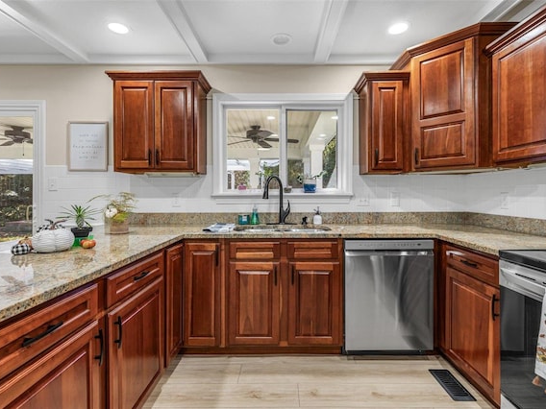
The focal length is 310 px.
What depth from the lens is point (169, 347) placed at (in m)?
2.14

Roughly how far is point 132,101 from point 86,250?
1.50m

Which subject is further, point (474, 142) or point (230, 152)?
point (230, 152)

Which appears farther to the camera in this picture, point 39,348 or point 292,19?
point 292,19

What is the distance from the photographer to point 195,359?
7.85ft

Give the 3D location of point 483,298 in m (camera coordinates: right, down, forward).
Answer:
(1.24, 0.55, 1.82)

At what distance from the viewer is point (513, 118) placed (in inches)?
76.3

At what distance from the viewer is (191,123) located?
2707 mm

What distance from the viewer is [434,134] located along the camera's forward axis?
96.1 inches

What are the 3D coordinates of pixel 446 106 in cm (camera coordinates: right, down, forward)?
(132, -75, 235)

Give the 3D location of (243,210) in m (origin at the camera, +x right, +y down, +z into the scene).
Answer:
(-0.29, 0.06, 3.12)

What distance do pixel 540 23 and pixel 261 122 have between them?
222 centimetres

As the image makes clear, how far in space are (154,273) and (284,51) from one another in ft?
7.52

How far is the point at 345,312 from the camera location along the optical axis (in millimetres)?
2351

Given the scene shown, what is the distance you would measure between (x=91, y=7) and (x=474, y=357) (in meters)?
3.53

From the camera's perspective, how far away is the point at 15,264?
4.38 ft

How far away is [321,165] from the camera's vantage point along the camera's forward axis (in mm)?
3222

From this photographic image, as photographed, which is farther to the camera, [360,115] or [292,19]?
[360,115]

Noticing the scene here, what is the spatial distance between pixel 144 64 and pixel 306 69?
1.59 m

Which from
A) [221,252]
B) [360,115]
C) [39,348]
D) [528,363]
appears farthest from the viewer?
[360,115]

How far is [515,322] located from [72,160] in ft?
12.1

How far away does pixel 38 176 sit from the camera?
3.10 m

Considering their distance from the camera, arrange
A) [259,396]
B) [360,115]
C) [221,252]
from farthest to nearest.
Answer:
[360,115], [221,252], [259,396]
